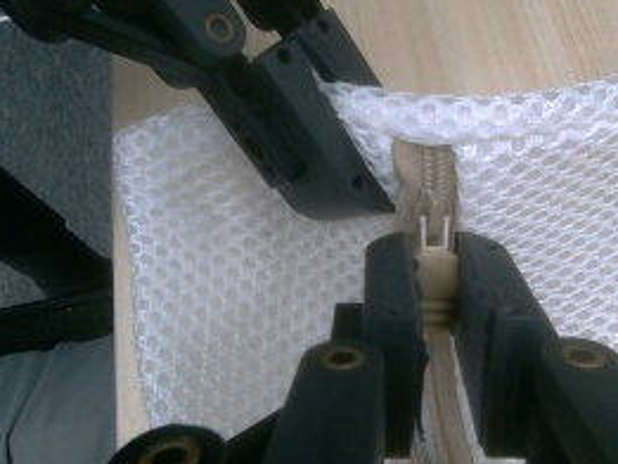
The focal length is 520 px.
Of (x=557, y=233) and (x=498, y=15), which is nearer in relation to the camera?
(x=557, y=233)

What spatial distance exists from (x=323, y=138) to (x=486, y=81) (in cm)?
7.2

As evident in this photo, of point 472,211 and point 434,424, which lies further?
point 472,211

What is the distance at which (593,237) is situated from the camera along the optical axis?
0.12 m

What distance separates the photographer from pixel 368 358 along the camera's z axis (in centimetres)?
6.4

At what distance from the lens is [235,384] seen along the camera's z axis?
0.14 meters

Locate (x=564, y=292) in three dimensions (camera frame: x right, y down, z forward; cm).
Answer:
(6.5, 1.5, 12.3)

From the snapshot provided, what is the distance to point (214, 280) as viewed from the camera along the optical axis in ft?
0.48

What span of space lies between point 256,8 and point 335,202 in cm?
4.5

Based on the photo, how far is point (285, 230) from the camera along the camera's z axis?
0.476 feet

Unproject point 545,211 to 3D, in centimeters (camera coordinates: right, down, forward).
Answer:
(6.3, -0.5, 12.9)

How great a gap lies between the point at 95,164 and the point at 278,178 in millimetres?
852

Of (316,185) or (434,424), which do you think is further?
(316,185)

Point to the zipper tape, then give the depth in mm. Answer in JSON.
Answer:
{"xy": [451, 453], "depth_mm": 88}

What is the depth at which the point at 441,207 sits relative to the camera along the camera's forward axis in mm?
94

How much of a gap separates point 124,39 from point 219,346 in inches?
3.11

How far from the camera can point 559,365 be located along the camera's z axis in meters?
0.06

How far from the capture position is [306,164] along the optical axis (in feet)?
0.36
